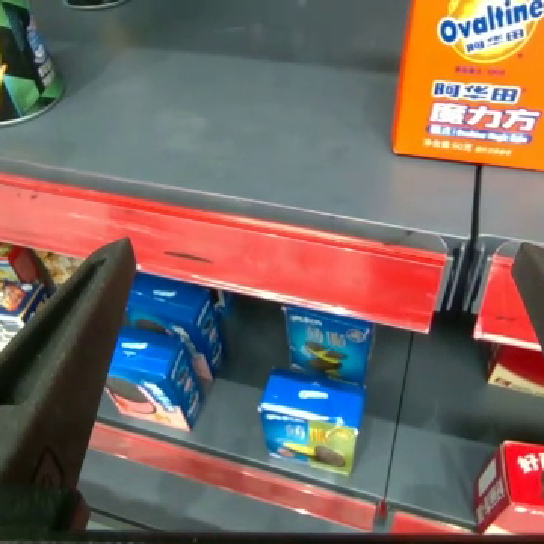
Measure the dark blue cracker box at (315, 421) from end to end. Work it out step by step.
Real size ≈ 9.7 cm
Endpoints: (261, 409), (358, 431)
Size in pixels = sqrt((358 - 261)^2 + (431 - 409)^2) = 99 px
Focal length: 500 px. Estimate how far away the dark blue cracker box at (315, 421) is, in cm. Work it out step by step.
Depth = focal length * real size / size in pixels = 500 * 9.7 / 99 = 49.0 cm
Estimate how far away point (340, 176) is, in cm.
25.8
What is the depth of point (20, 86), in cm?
29.2
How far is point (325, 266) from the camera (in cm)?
24.1
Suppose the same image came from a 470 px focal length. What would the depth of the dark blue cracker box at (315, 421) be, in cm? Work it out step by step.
Depth = focal length * real size / size in pixels = 470 * 9.7 / 99 = 46.1 cm
